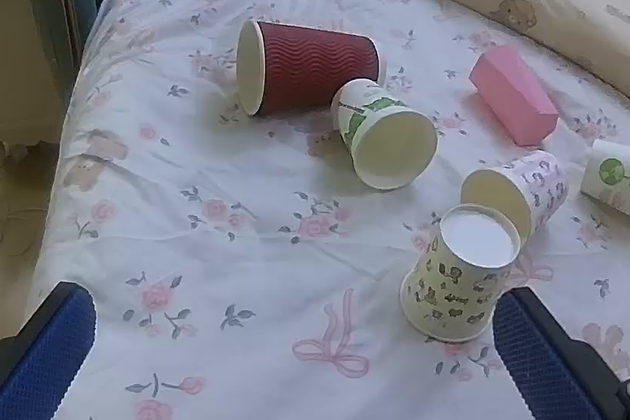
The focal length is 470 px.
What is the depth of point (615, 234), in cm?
34.8
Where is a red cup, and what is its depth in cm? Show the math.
Pixel: (291, 68)
Edge pixels: (305, 108), (313, 28)
Span in the image = sqrt((313 - 305)^2 + (108 - 28)^2) = 80 px
Actual span: about 7.3 cm
Distance = focal length * actual span / span in the image = 470 * 7.3 / 80 = 42.9 cm
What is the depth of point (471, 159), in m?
0.410
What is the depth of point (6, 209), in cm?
90.1
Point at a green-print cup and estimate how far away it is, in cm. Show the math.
Pixel: (389, 141)
Edge pixels: (355, 170), (401, 100)
Span in the image = sqrt((401 - 355)^2 + (170 - 100)^2) = 84 px
Actual span: about 6.3 cm
Distance = focal length * actual span / span in the image = 470 * 6.3 / 84 = 35.2 cm
